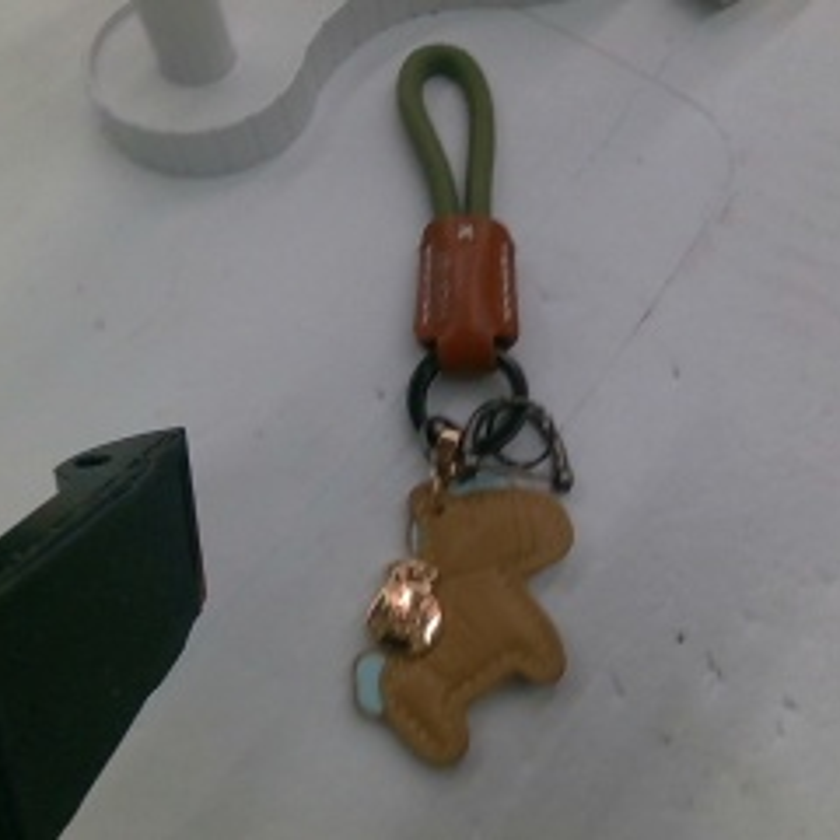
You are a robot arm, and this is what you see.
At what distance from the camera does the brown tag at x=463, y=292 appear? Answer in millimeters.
177 mm

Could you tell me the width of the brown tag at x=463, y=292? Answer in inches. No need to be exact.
1 in

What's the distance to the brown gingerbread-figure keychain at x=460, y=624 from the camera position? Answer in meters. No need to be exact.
0.15 m

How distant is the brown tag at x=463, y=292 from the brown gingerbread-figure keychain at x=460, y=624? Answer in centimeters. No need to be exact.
7 cm

